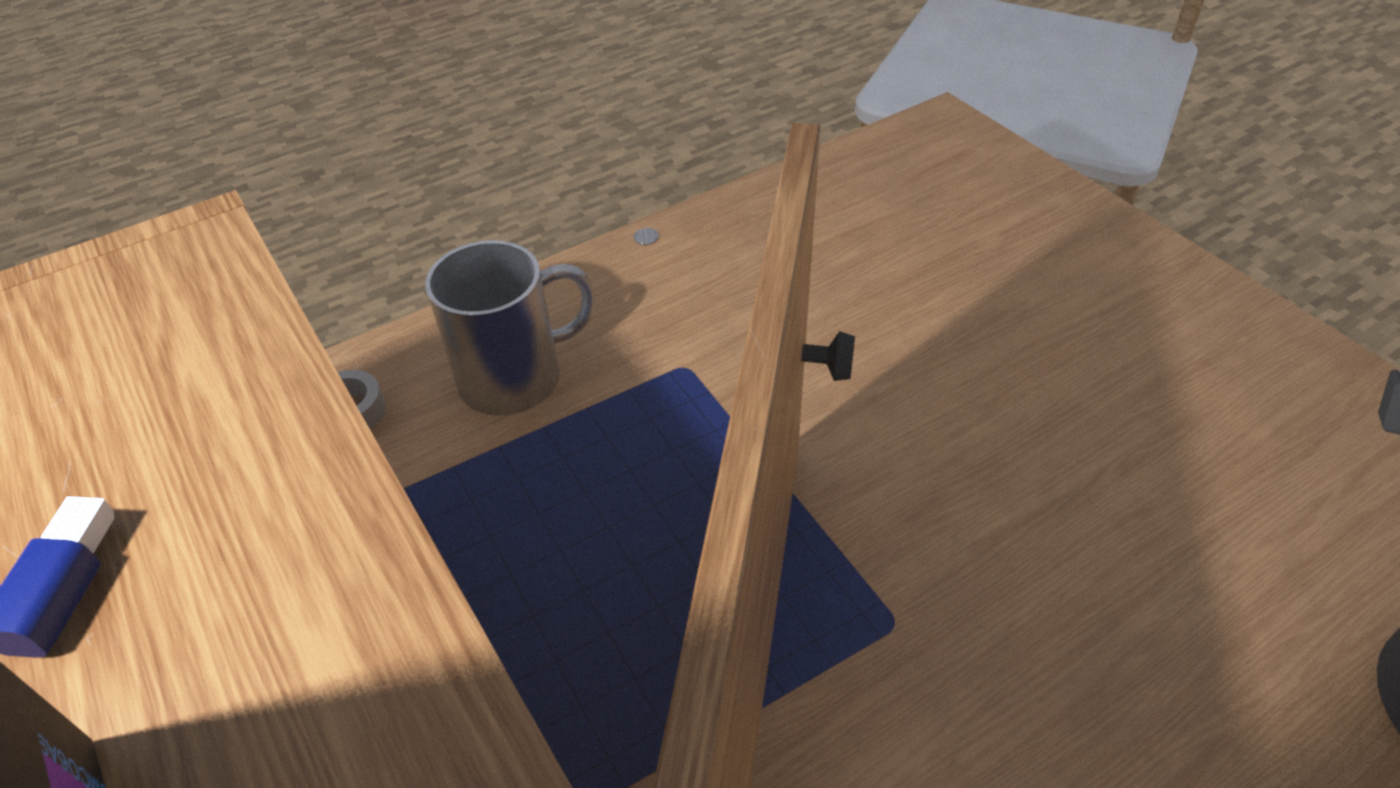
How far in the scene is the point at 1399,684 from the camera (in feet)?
1.67

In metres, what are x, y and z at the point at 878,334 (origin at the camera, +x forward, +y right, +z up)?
(0.730, 0.134, 0.045)

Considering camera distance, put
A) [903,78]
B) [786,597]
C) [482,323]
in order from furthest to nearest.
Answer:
1. [903,78]
2. [482,323]
3. [786,597]

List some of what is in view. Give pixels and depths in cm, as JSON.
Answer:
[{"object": "plug", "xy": [51, 577], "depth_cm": 28.6}]

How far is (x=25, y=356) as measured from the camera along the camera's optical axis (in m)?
0.37

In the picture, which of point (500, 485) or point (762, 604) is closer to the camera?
point (762, 604)

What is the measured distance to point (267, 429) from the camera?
34.4 cm

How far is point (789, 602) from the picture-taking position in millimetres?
577

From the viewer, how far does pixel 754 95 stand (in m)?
2.34

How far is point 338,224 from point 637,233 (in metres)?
1.44

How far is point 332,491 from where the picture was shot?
0.32 metres

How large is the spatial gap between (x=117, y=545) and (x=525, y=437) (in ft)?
1.20

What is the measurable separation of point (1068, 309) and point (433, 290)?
1.536 ft

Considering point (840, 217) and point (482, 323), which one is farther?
point (840, 217)

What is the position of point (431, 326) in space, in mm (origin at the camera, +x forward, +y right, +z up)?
(751, -207, 52)

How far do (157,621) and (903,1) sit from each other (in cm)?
271.2

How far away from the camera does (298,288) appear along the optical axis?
1.91 metres

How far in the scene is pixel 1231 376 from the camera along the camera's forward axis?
0.69 meters
